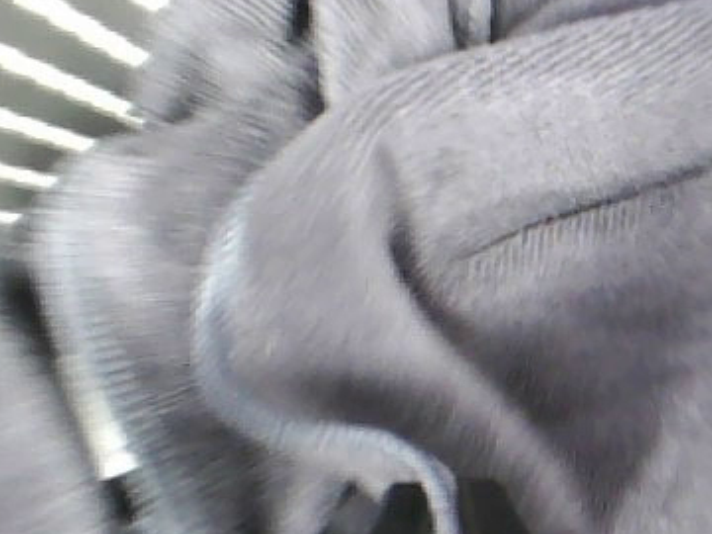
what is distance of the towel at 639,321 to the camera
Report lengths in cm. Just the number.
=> 17.4
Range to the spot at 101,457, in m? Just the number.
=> 0.185
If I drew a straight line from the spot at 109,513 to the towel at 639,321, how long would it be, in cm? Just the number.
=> 10.4
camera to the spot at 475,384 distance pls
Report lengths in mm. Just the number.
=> 167
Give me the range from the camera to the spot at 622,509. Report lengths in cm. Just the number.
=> 18.1
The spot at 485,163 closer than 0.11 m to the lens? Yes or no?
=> No.
